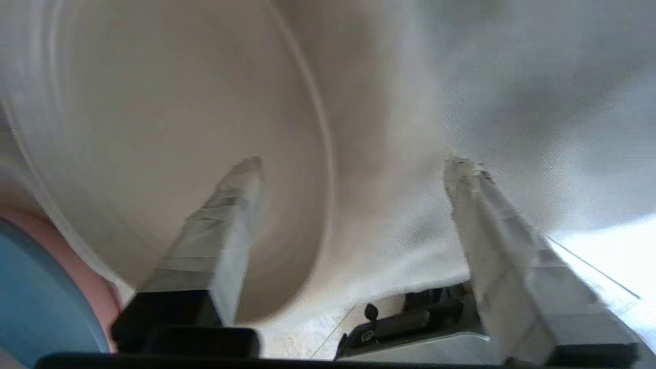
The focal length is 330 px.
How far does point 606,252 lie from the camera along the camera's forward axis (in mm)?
516

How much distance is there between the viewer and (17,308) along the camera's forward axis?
1.036 ft

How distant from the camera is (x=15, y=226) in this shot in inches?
9.42

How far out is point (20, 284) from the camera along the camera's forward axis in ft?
0.93

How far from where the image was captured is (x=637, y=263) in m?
0.50

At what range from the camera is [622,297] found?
527 millimetres

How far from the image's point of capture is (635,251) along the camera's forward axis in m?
0.50
